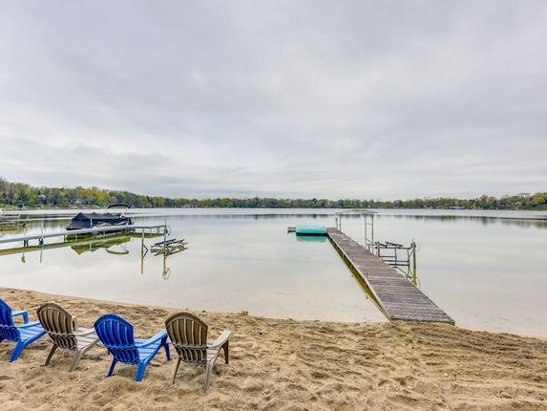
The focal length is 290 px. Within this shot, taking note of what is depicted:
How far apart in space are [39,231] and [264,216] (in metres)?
51.0

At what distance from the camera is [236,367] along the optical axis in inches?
137

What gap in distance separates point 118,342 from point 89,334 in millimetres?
687

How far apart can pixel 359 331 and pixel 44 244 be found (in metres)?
20.8

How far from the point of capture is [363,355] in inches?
167

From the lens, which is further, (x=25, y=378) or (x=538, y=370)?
(x=538, y=370)

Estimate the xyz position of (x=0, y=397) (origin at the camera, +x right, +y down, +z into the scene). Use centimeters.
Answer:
(-260, 182, 251)

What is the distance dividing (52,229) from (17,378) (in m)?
27.8

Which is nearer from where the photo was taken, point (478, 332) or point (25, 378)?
point (25, 378)

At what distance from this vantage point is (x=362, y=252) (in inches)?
610

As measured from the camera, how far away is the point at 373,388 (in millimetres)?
3258

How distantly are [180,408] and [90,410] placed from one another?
80cm

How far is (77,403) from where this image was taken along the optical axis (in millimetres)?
2516

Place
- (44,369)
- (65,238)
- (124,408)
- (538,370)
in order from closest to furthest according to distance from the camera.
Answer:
1. (124,408)
2. (44,369)
3. (538,370)
4. (65,238)

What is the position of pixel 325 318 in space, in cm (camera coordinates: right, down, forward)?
(112, 256, 667)

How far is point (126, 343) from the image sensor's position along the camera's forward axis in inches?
116

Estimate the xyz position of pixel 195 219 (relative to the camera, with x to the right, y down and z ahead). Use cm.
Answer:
(-1540, 268, 5463)

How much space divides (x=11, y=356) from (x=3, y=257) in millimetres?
13980

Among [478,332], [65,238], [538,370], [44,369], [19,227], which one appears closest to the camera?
[44,369]

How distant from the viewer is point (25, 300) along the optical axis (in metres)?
6.14

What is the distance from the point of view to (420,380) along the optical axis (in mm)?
3487

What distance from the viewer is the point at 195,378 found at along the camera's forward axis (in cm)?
316
